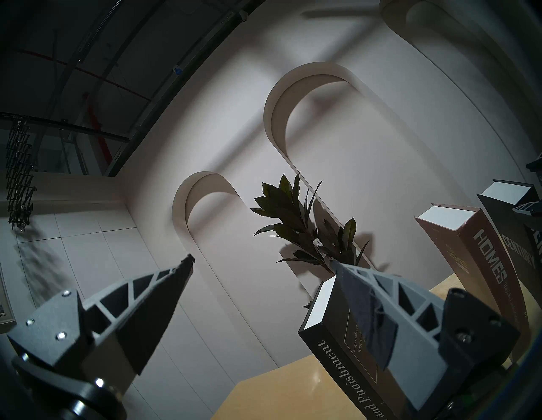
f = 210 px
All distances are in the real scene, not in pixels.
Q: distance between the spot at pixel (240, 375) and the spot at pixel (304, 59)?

about 9.4 feet

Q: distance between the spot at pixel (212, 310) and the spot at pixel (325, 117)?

about 6.6 feet

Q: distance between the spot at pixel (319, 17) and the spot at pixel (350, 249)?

about 6.1 feet

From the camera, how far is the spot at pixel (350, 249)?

about 4.6 feet

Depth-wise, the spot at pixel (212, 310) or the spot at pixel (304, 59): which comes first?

the spot at pixel (304, 59)

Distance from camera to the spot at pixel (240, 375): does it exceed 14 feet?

no

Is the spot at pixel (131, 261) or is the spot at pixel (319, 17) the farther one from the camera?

the spot at pixel (131, 261)

